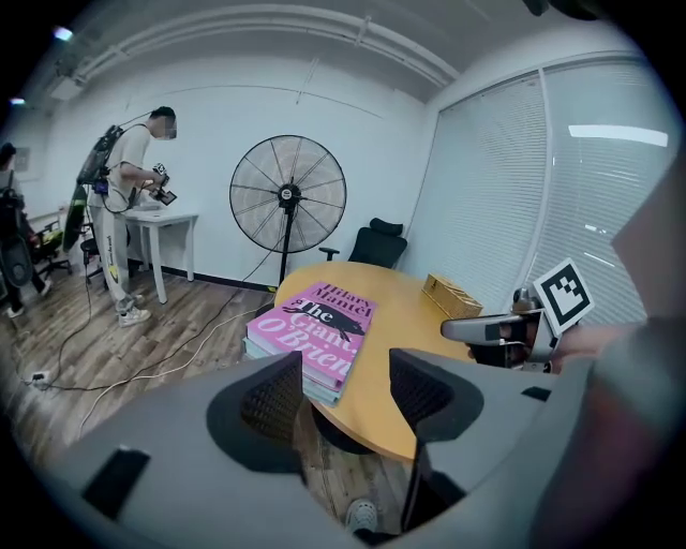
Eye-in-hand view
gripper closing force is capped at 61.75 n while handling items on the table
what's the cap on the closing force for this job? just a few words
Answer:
61.75 n
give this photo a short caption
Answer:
gripper reaching over a table with books
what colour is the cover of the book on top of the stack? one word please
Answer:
pink
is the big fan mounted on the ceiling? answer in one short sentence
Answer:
no, it's on a stand on the floor.
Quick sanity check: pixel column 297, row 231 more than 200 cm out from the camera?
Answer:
Nope.
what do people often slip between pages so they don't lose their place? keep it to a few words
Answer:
a bookmark
